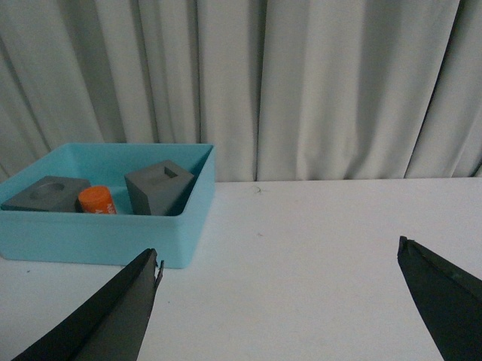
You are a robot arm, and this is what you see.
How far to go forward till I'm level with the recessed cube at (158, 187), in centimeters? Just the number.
34.0
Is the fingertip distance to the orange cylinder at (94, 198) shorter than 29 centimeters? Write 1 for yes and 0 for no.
0
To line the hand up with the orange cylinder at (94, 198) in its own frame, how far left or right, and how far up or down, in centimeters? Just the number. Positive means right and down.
(-23.5, 18.0)
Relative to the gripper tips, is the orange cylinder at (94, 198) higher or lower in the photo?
higher
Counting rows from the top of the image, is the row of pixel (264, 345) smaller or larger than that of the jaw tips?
larger
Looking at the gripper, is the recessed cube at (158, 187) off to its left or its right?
left
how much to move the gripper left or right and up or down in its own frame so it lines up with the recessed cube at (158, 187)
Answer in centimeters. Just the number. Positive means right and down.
(-14.3, 17.7)
